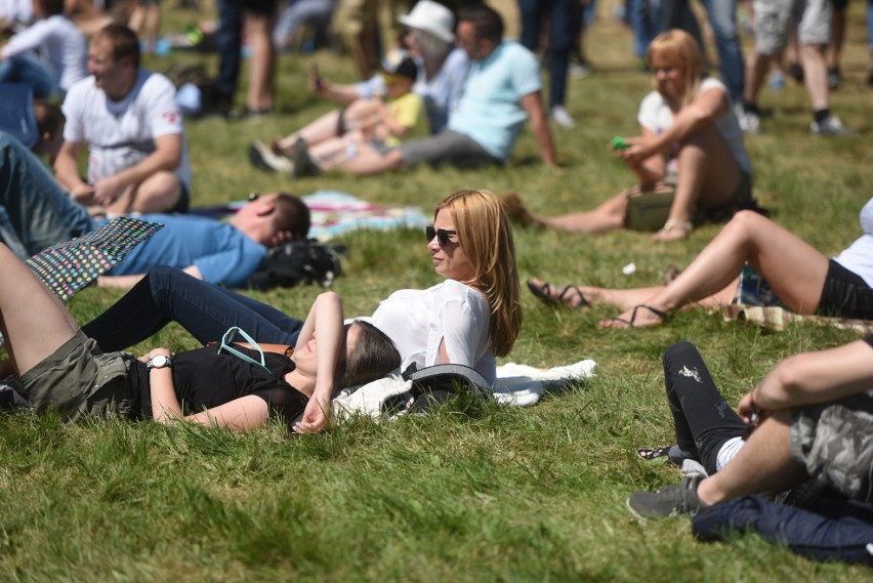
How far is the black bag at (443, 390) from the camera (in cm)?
765.6
